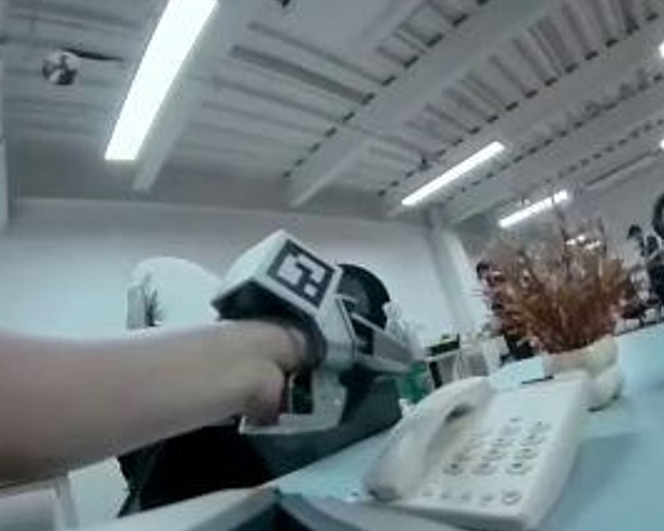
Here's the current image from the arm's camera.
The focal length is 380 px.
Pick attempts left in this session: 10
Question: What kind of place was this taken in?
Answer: It looks like an indoor office-type space with white ceiling beams and long strip lights.

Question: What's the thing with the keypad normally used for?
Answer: Making and receiving phone calls.

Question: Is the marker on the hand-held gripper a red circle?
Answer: No, it's a black and white square pattern.

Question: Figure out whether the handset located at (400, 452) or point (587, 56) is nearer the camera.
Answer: handset located at (400, 452)

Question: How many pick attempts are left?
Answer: 10 pick attempts

